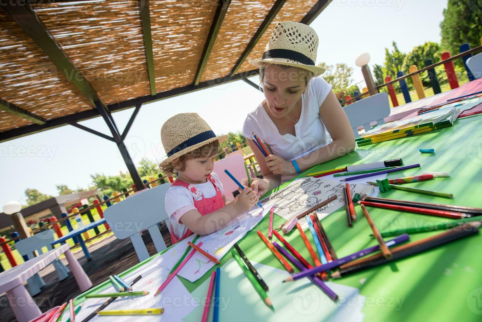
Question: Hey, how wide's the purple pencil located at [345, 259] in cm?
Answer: 0.6

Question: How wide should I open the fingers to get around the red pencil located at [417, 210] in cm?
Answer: 0.7

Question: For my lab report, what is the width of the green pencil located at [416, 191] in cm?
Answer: 0.6

